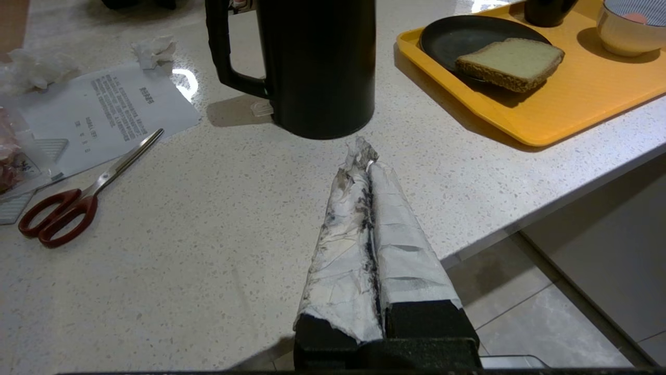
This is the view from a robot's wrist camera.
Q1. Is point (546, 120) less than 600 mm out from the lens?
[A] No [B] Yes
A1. B

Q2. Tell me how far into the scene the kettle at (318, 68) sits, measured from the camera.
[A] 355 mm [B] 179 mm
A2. A

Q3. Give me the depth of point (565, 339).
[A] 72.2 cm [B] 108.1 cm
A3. B

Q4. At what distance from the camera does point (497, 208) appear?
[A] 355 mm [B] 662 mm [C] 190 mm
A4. A

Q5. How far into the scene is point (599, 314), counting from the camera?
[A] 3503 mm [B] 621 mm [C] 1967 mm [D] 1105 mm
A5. D

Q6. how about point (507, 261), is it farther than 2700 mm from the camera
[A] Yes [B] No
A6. B

